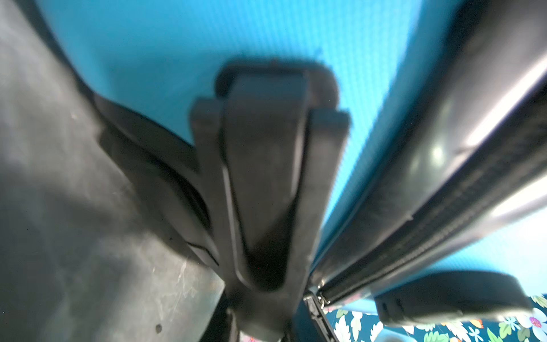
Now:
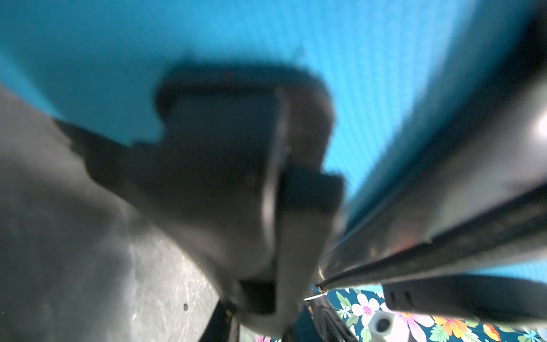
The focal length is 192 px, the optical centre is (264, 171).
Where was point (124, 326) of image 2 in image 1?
out of view
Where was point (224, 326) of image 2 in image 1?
on the gripper
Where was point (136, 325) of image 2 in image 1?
out of view
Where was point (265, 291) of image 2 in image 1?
on the gripper
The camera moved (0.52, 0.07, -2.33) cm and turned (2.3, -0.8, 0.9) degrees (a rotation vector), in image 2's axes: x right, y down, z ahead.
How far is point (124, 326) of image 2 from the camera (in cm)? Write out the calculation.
Same point in image 1: out of view, so can't triangulate
Depth: about 8.4 cm
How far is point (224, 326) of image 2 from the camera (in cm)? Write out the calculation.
Same point in image 1: it moves with the camera, so can't triangulate
Depth: about 6.6 cm
